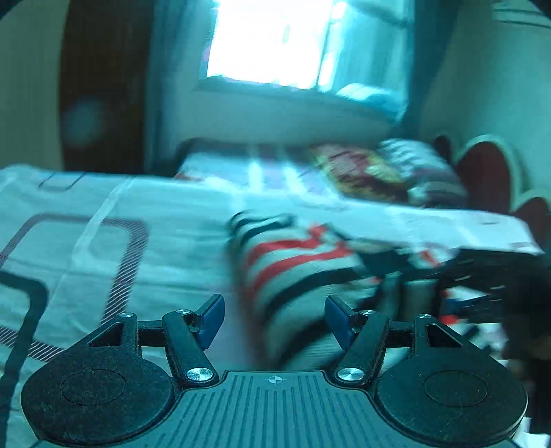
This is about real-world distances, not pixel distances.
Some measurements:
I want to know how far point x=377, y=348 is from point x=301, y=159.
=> About 5.6 feet apart.
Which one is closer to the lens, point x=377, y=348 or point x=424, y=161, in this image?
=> I'd say point x=377, y=348.
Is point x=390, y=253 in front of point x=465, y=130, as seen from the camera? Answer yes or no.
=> Yes
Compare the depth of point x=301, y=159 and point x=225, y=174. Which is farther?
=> My answer is point x=301, y=159.
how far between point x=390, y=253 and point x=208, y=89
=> 5.6 feet or so.
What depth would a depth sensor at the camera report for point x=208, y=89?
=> Somewhere near 5.1 feet.
